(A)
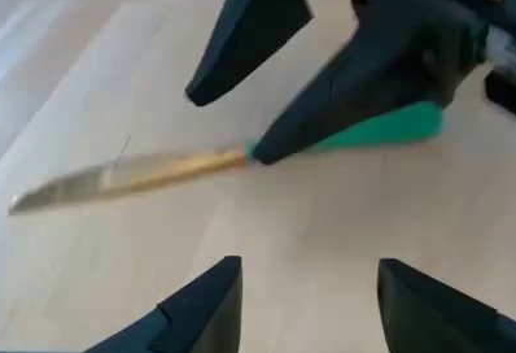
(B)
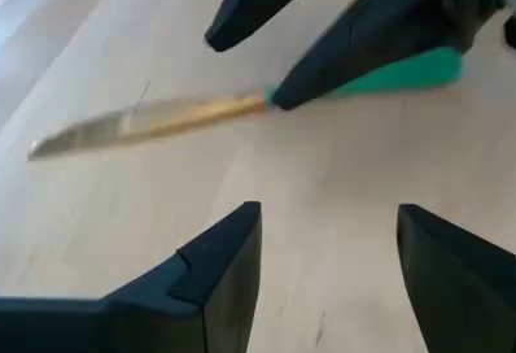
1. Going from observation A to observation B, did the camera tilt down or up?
down
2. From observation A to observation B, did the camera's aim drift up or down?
down
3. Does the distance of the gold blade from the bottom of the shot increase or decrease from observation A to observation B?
increase
